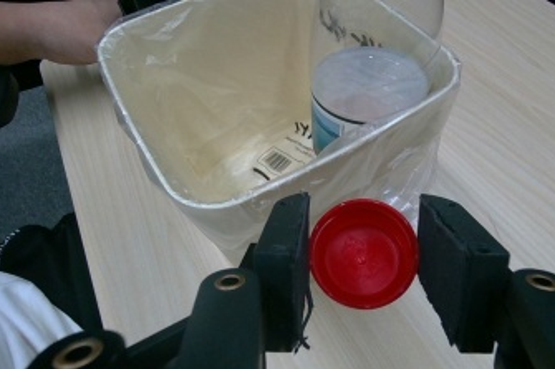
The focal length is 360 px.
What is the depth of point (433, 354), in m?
0.24
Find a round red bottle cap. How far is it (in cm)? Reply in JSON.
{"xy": [363, 249], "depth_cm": 9.9}
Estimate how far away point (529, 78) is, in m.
0.39
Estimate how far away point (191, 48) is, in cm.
24.0
